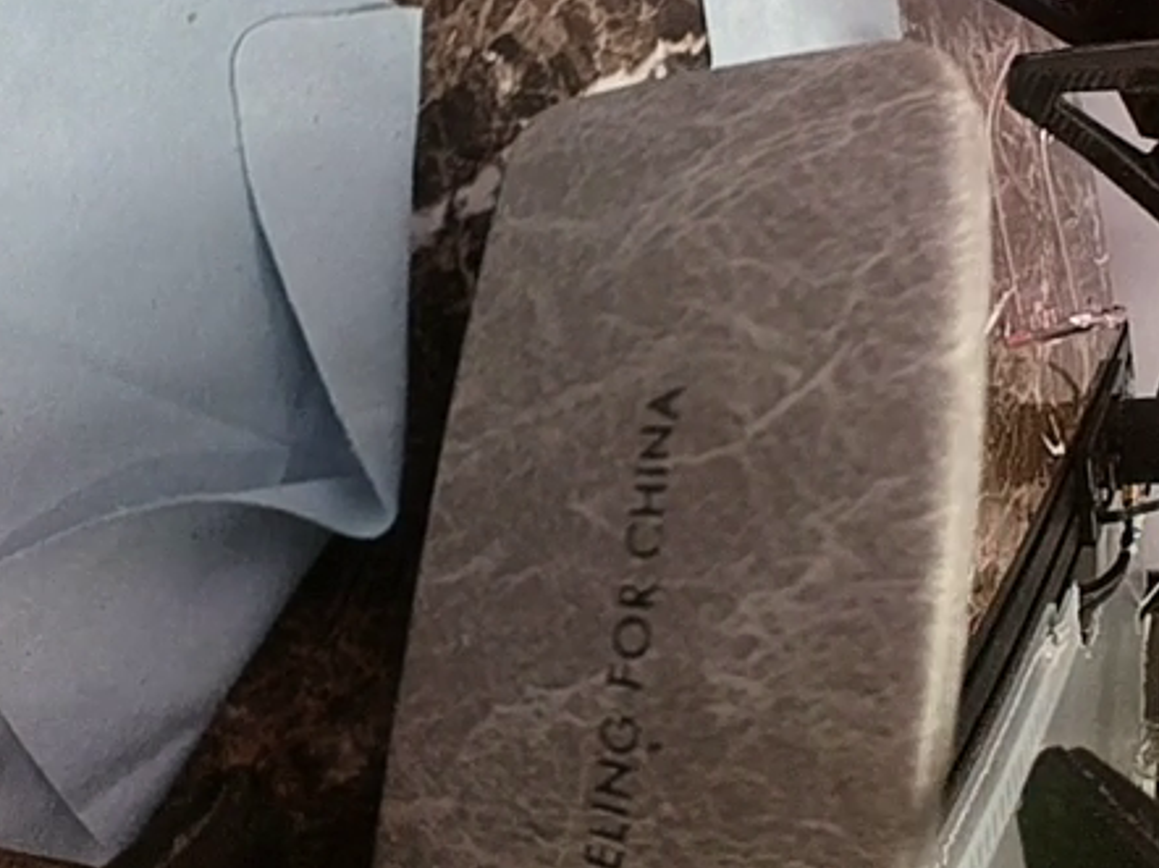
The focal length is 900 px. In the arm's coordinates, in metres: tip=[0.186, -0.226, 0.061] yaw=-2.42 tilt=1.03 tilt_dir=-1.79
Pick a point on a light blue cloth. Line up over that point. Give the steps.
Light blue cloth: pixel (124, 103)
Where the gripper would land: (662, 821)
Offset right in the image: about -0.044 m
Offset up in the image: about 0.086 m
Image right, in the arm's axes = (cos(yaw), sin(yaw)) = (cos(-2.42), sin(-2.42)) = (-0.751, -0.661)
Image up, in the arm's axes = (-sin(yaw), cos(yaw)) = (0.661, -0.751)
Move = offset right * image right + offset up * image up = -0.044 * (-0.751, -0.661) + 0.086 * (0.661, -0.751) = (0.090, -0.036) m
Goal = tip + move = (0.186, -0.226) + (0.090, -0.036) = (0.276, -0.262) m
Length of the move = sqrt(0.090^2 + (-0.036)^2) = 0.097 m
Already lined up (within 0.02 m)? 0.097 >= 0.02, so no
